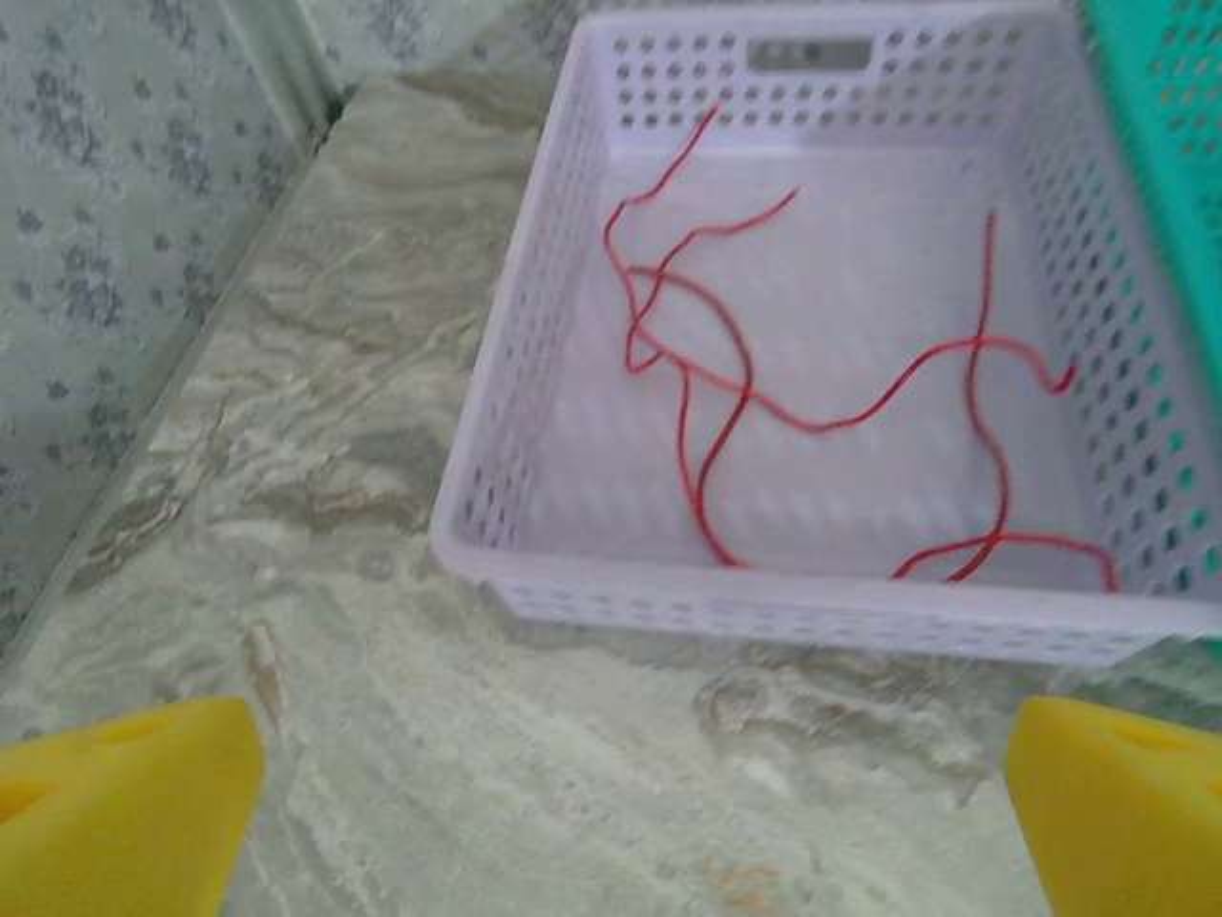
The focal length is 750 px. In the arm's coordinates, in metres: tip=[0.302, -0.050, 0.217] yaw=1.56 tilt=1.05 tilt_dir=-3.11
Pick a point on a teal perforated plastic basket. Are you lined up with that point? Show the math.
Teal perforated plastic basket: pixel (1159, 46)
Spot straight below the gripper: (676, 890)
Gap right in the picture ≈ 0.255 m
Gap up in the picture ≈ 0.352 m
Picture right, in the arm's axes = (cos(yaw), sin(yaw)) = (cos(1.56), sin(1.56)) = (0.011, 1.000)
Picture up, in the arm's axes = (-sin(yaw), cos(yaw)) = (-1.000, 0.011)
Move = gap right * picture right + gap up * picture up = 0.255 * (0.011, 1.000) + 0.352 * (-1.000, 0.011) = (-0.349, 0.259) m
Target = tip + move = (0.302, -0.050) + (-0.349, 0.259) = (-0.047, 0.209) m
Distance to move = sqrt((-0.349)^2 + 0.259^2) = 0.435 m
Lined up (within 0.02 m)? 0.435 >= 0.02, so no
